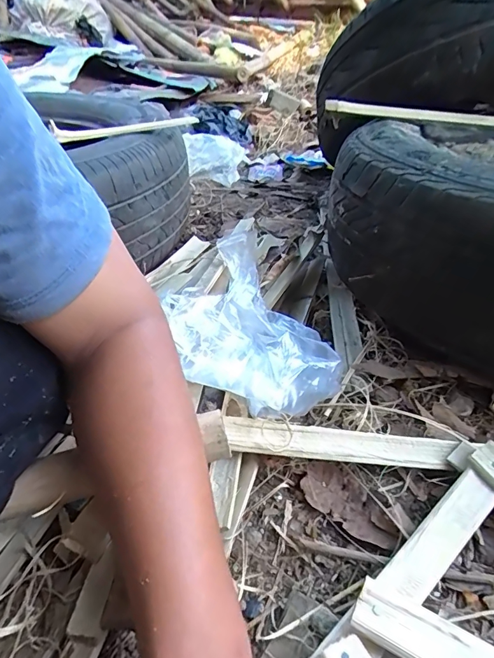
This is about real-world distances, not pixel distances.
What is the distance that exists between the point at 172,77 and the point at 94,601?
1.708 metres

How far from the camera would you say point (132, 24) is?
2113 mm

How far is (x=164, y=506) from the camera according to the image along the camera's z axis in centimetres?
21.3

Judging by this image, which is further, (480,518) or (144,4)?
(144,4)

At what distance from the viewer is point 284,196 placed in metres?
0.908

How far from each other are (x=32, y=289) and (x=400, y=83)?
2.135 feet

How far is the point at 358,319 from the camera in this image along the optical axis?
1.687ft

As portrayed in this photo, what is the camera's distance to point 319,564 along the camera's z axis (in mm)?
305

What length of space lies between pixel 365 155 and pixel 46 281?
37.7cm

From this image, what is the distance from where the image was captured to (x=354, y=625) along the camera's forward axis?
24.2 cm

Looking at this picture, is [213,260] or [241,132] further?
[241,132]

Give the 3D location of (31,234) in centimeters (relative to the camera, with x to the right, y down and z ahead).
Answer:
(-11.3, -4.9, 21.1)

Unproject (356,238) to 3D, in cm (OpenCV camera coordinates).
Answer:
(12.7, -10.4, 46.8)

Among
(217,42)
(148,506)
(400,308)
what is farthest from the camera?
(217,42)

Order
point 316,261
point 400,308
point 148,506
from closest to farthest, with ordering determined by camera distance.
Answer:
point 148,506
point 400,308
point 316,261

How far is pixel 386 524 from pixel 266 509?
96 millimetres

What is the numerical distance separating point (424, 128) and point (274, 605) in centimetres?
60.8

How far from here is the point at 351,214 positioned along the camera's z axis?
18.64 inches

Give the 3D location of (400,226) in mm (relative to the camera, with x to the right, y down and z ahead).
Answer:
(151, -100, 397)

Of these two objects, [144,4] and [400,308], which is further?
[144,4]

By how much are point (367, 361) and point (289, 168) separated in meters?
0.848

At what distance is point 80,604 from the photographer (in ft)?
0.845

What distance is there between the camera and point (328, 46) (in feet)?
6.846
